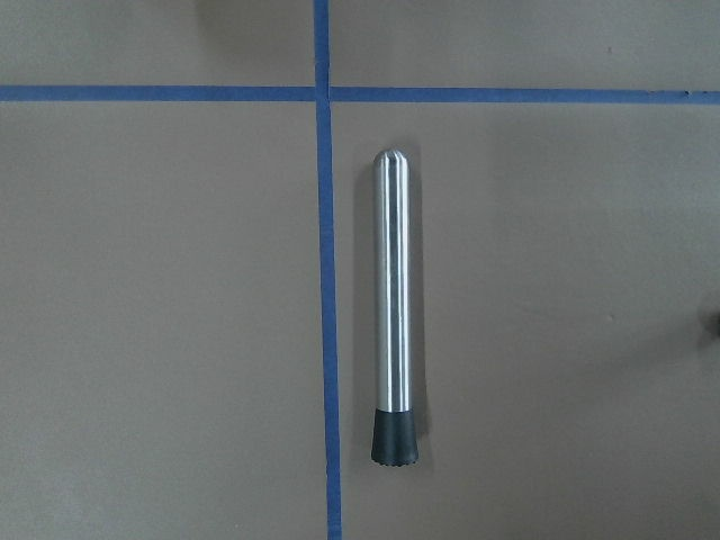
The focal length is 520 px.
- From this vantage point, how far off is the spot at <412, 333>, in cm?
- ~36.7 cm
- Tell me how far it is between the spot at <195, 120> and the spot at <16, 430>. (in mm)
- ~235 mm
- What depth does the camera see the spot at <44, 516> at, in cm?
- ~34.7 cm
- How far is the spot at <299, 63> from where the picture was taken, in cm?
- ~35.1 cm
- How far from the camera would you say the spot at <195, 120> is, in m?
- ~0.346 m
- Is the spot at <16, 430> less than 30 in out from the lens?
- Yep
